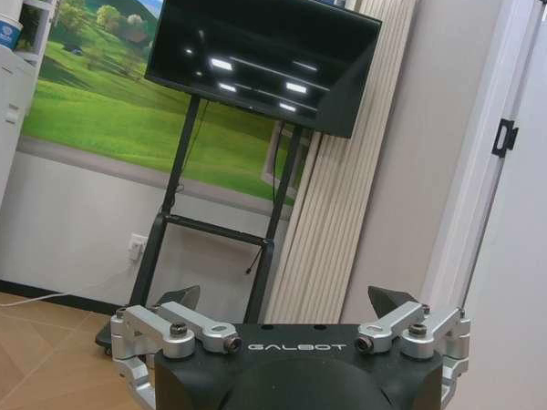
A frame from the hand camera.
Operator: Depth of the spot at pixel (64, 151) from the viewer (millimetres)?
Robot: 1717
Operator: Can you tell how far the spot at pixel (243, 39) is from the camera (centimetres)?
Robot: 157.9
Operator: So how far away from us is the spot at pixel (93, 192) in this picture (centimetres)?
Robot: 174.7
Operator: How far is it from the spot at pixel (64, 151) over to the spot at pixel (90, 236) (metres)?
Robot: 0.434
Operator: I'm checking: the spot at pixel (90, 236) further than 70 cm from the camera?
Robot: Yes
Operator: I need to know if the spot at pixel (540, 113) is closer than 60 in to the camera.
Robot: Yes
